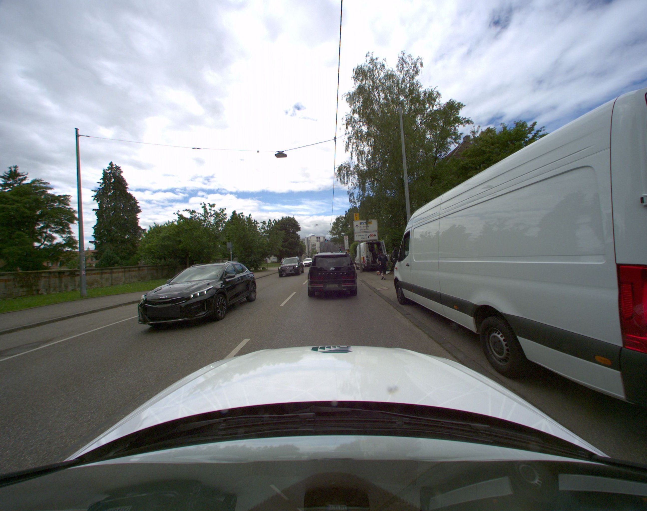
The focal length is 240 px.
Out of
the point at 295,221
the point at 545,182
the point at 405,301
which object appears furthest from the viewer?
the point at 295,221

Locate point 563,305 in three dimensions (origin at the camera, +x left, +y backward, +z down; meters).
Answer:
(-2.00, -2.05, 0.43)

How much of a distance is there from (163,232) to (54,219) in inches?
1089

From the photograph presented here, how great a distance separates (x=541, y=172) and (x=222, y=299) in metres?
6.53

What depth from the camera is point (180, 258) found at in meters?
26.5

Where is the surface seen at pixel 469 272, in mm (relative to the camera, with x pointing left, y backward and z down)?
(-2001, -3427, 261)

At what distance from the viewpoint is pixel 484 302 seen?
309 centimetres

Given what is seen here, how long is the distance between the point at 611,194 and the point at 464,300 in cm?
222

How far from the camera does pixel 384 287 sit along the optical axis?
36.0ft

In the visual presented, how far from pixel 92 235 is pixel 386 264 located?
165 feet

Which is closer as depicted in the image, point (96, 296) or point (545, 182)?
point (545, 182)

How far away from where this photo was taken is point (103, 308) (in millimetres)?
9268

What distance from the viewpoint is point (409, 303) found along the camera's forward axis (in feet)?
23.5

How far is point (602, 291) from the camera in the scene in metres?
1.76

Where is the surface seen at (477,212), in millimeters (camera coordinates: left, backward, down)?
(-2013, -3264, -557)

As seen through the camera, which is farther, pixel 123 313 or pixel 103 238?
pixel 103 238

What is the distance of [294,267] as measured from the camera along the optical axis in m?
21.3

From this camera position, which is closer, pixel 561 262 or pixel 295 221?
pixel 561 262

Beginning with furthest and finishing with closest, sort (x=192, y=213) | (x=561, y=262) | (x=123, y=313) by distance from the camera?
(x=192, y=213) → (x=123, y=313) → (x=561, y=262)

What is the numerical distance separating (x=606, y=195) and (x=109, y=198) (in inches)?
2241

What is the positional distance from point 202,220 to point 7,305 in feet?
37.0

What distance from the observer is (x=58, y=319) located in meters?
7.70

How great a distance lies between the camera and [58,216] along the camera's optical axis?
35.7 meters
